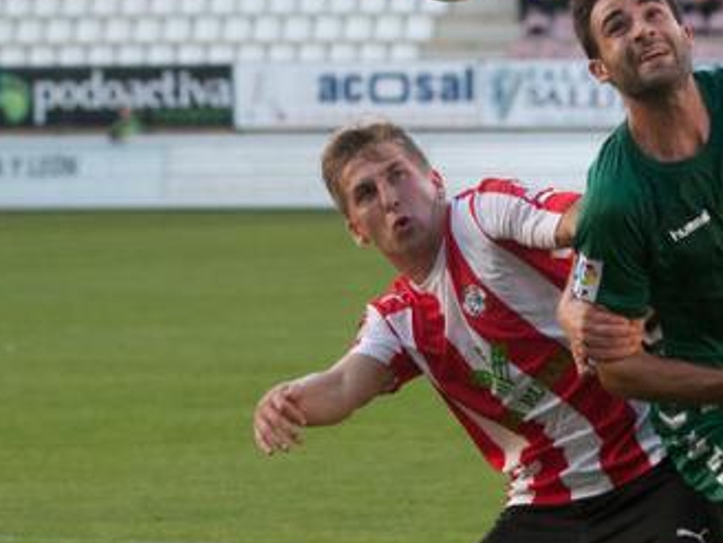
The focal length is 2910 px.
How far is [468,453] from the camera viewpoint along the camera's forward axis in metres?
15.9

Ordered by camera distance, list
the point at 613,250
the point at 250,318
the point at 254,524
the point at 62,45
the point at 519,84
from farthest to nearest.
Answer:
the point at 62,45 → the point at 519,84 → the point at 250,318 → the point at 254,524 → the point at 613,250

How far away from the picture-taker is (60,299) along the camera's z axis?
27183 millimetres

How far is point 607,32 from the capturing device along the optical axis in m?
6.37

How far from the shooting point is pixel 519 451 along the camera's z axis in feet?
21.9

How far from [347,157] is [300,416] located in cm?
60

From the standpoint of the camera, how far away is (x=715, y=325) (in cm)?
655

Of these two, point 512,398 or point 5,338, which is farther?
point 5,338

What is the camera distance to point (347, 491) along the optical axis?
1444 cm

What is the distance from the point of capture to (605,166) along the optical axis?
21.0ft

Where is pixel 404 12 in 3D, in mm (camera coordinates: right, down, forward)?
(728, -4354, 49160)

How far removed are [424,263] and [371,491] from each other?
789 centimetres

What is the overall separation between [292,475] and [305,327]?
28.2ft

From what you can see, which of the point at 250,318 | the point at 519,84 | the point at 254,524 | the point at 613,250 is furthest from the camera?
the point at 519,84

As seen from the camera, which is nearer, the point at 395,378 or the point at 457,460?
the point at 395,378

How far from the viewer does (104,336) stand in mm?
23469

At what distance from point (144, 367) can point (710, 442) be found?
14.7 metres

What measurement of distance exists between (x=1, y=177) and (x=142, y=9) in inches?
314

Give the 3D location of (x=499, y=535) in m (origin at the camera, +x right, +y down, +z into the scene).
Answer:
(0.31, 0.60, 6.56)

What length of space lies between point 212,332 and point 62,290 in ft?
15.6

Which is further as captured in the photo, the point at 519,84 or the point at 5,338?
the point at 519,84

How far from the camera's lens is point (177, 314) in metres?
25.4

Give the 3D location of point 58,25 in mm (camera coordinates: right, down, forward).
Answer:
(-5240, -4256, 51154)
